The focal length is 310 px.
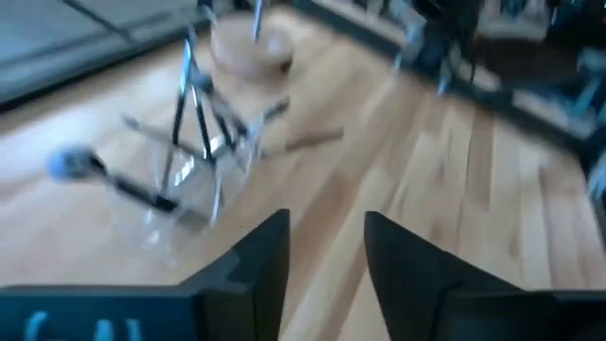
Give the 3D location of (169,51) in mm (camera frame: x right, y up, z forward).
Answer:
(-218, 195, 486)

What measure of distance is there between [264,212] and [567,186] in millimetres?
564

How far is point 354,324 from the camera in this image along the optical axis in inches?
11.43

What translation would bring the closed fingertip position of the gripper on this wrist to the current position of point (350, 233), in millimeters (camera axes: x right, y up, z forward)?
(43, -51, 247)

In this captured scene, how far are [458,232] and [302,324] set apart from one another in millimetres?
248

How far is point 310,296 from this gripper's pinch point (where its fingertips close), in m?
0.212

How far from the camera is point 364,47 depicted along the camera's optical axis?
69.2 cm

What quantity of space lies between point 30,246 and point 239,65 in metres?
0.347

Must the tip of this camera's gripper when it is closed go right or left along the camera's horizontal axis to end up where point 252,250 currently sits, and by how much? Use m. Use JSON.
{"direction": "left", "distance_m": 0.023}

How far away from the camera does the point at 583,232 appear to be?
1.561 feet

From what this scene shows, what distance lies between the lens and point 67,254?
0.859 feet

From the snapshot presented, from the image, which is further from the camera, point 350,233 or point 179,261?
point 350,233

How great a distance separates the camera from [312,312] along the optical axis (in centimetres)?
28.7

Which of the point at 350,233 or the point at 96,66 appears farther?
the point at 96,66

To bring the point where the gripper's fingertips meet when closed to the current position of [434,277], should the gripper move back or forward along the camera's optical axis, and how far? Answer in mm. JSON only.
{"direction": "back", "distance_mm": 46}

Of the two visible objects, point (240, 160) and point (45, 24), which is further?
point (45, 24)

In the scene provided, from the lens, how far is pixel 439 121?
1.881 ft

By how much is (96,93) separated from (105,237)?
212 millimetres

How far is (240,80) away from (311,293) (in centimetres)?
34.4

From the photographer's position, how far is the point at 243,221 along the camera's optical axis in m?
0.329

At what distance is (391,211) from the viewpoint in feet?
1.297

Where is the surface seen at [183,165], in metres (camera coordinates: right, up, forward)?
(-0.141, 0.009, 0.353)

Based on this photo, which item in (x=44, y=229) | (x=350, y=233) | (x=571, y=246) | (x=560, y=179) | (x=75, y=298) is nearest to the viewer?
(x=75, y=298)

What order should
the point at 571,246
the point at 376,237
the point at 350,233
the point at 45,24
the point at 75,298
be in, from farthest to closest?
the point at 45,24, the point at 571,246, the point at 350,233, the point at 376,237, the point at 75,298

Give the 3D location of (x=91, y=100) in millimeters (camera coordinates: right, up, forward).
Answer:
(-267, 91, 379)

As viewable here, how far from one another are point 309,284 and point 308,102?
0.297 m

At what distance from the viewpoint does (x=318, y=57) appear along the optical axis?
23.79 inches
